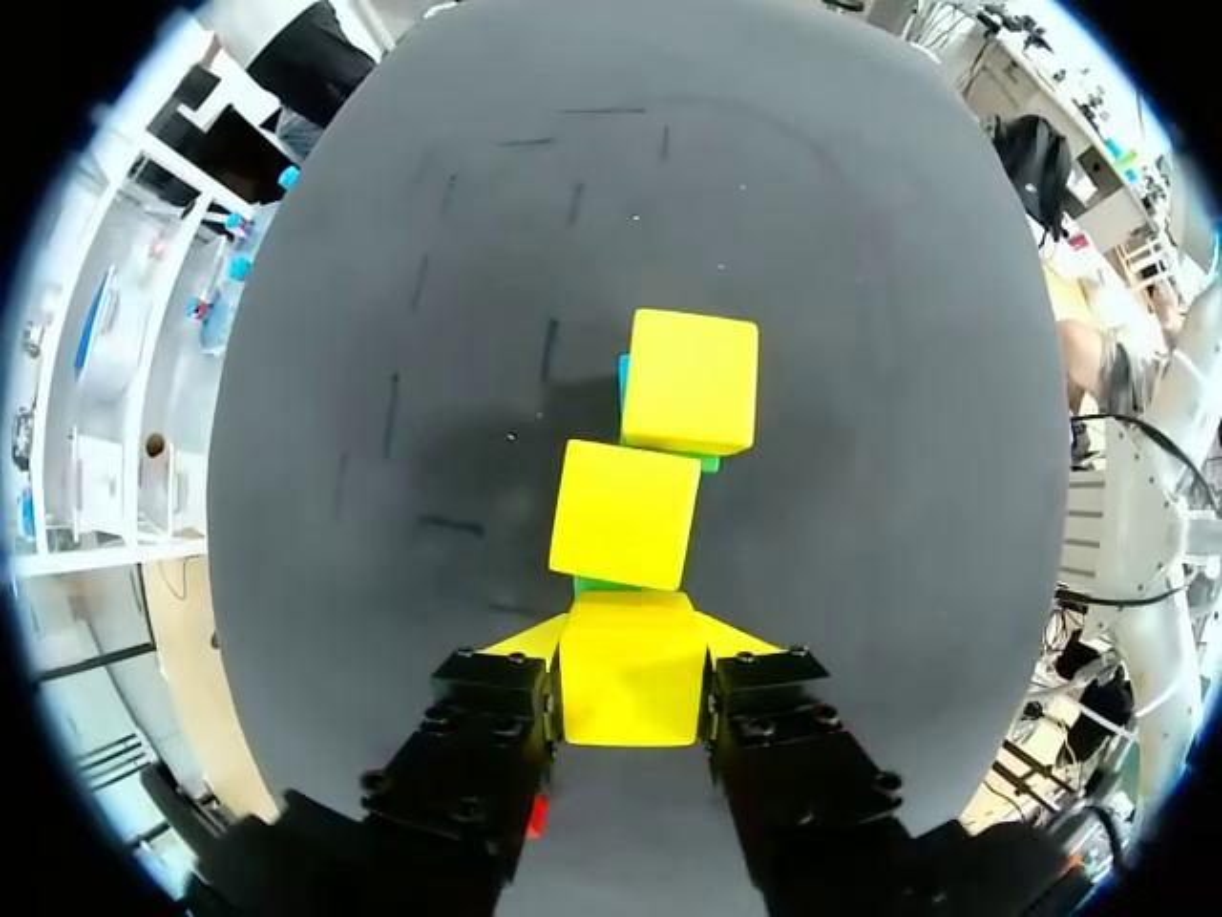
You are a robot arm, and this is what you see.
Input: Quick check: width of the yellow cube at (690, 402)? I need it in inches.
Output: 1.1 inches.
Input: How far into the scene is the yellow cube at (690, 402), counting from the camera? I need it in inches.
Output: 3.5 inches.
